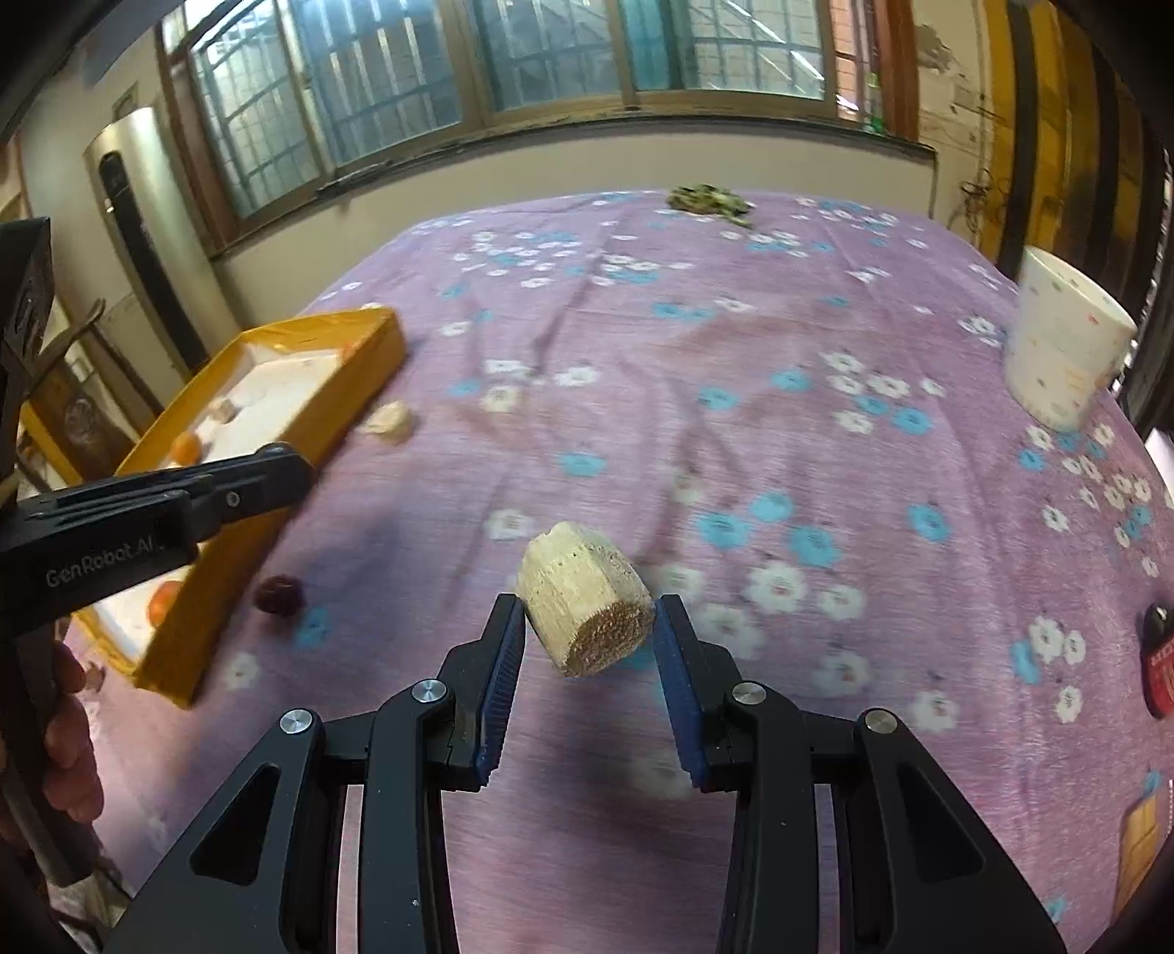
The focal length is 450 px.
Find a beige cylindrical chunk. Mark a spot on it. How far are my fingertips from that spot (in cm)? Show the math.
Where the fingertips would meet: at (587, 614), depth ≈ 12.9 cm
Beige cylindrical chunk: at (582, 605), depth ≈ 10.6 cm
Forward = object depth − fingertip depth = 10.6 − 12.9 = -2.3 cm
Right of the fingertips ≈ -0.1 cm
Down from the fingertips ≈ -0.9 cm
Total distance = √(forward² + right² + down²) = √((-2.3)² + (-0.1)² + (-0.9)²) = 2.5 cm
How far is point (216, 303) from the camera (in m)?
1.292
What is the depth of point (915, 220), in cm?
44.3
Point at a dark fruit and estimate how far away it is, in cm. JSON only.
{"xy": [279, 593], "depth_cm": 17.8}
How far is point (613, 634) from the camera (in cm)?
11.2
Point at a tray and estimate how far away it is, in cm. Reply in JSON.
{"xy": [344, 396], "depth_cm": 26.3}
